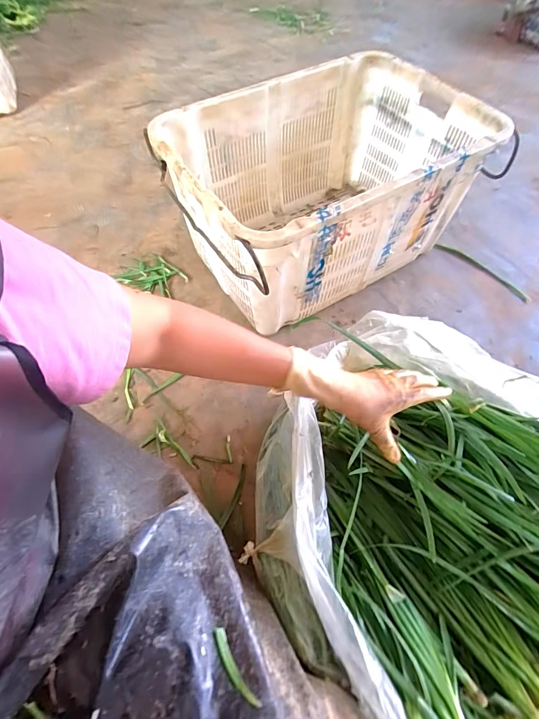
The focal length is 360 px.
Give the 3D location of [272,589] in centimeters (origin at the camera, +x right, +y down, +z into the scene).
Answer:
(0.3, 29.1, 45.9)

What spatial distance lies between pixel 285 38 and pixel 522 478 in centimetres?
142.1

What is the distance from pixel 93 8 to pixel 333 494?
1469 millimetres

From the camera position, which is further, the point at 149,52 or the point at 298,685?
the point at 149,52

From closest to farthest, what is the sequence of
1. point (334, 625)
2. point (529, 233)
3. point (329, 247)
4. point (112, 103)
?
point (334, 625) < point (329, 247) < point (529, 233) < point (112, 103)

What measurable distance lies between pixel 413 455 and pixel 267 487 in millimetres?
214

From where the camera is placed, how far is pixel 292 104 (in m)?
0.78

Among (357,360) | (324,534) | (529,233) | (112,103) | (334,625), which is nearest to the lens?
(334,625)

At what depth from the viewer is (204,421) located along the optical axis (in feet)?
2.65

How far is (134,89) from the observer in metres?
1.10

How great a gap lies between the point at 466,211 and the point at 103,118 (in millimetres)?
1163

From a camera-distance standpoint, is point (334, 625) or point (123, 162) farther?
point (123, 162)

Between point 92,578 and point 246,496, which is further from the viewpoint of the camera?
point 246,496

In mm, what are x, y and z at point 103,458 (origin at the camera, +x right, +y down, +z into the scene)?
(-179, 107, 392)

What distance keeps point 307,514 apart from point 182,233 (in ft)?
2.77

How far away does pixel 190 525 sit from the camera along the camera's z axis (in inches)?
14.90

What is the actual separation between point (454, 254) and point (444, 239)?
47 millimetres

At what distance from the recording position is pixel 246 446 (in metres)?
0.78

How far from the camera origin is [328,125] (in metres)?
0.90

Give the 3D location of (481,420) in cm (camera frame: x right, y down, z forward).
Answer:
(29.3, 8.5, 50.3)

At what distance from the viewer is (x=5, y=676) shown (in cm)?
27.2

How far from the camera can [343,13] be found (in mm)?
1301

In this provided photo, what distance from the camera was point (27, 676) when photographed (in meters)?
0.29
